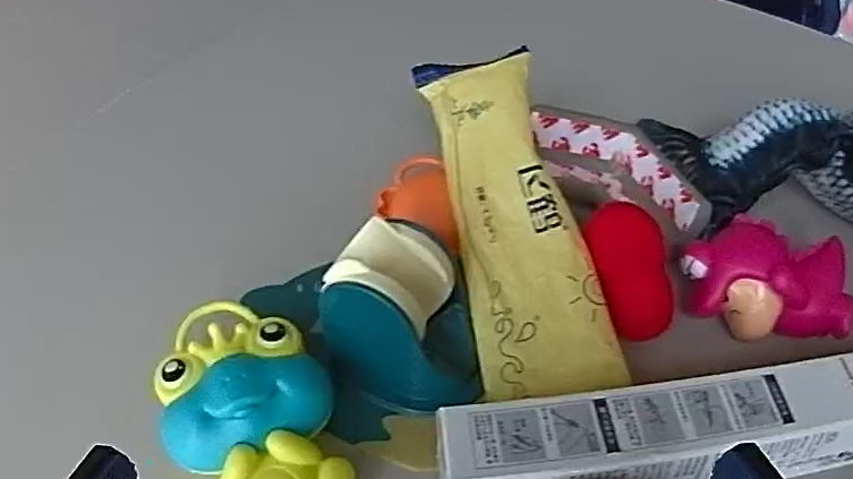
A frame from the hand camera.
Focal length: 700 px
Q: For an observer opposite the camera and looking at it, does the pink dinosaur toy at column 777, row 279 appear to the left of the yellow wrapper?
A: Yes.
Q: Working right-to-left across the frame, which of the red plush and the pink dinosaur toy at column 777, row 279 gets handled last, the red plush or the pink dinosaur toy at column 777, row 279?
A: The red plush.
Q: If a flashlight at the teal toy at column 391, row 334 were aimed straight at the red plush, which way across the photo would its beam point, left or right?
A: Right.
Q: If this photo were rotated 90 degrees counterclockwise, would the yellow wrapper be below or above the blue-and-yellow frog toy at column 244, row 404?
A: Above.
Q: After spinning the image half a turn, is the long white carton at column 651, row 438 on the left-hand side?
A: Yes.
